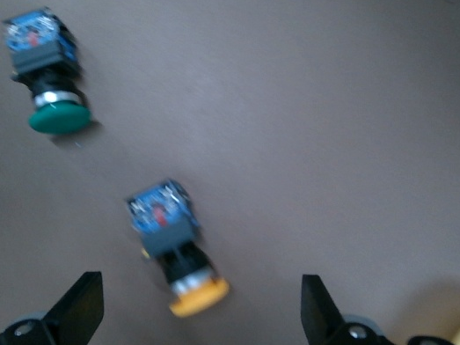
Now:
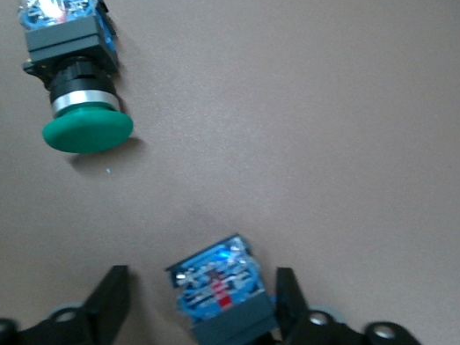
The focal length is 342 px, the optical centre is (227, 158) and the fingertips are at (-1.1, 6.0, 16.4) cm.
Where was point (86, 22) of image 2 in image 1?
[51, 44]
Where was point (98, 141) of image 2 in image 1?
[67, 126]
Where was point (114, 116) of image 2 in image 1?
[76, 109]
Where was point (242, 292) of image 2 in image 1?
[175, 218]
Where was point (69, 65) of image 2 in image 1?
[42, 75]
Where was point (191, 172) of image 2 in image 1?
[137, 142]
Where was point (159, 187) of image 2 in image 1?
[114, 153]
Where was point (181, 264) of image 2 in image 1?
[134, 196]
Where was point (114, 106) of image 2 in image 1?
[76, 100]
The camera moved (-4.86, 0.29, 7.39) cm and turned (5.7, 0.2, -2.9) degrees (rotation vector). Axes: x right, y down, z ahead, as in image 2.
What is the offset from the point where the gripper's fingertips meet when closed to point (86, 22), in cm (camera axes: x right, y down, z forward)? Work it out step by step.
Same point in image 1: (51, 44)
Lens distortion: small
Without the rotation = (51, 44) rotated by (-5.7, -0.2, 2.9) degrees = (60, 72)
Shift in y = 72 - 22 = 50 px
Pixels from centre = 72 - 158 = -86 px
Depth = (focal length * move down - pixels from centre * move ahead) / shift = (342 * 0.29 - (-86) * 7.39) / 50 = (99.18 - (-635.54)) / 50 = 734.72 / 50 = 14.7 cm
Right of the camera = (x - centre x) * depth / focal length = (86 - 227) * 14.7 / 342 = -6.1 cm
Down from the camera = (y - centre y) * depth / focal length = (22 - 158) * 14.7 / 342 = -5.8 cm
From the fingertips = (right, down, depth) - fingertips = (-6.1, -5.8, 14.7) - (-1.1, 6.0, 16.4) = (-5.0, -11.8, -1.7) cm
Between the fingers? no
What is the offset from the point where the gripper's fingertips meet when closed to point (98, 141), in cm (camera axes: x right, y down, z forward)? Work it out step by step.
Same point in image 1: (67, 126)
Lens distortion: small
Without the rotation = (67, 126) rotated by (-5.7, -0.2, 2.9) degrees = (67, 152)
Shift in x = 67 - 98 = -31 px
Pixels from centre = 67 - 227 = -160 px
Depth = (focal length * move right - pixels from centre * move ahead) / shift = (342 * (-4.86) - (-160) * 7.39) / (-31) = (-1662.12 - (-1182.4)) / (-31) = -479.72 / (-31) = 15.5 cm
Right of the camera = (x - centre x) * depth / focal length = (98 - 227) * 15.5 / 342 = -5.8 cm
Down from the camera = (y - centre y) * depth / focal length = (141 - 158) * 15.5 / 342 = -0.8 cm
From the fingertips = (right, down, depth) - fingertips = (-5.8, -0.8, 15.5) - (-1.1, 6.0, 16.4) = (-4.7, -6.8, -0.9) cm
Between the fingers? no
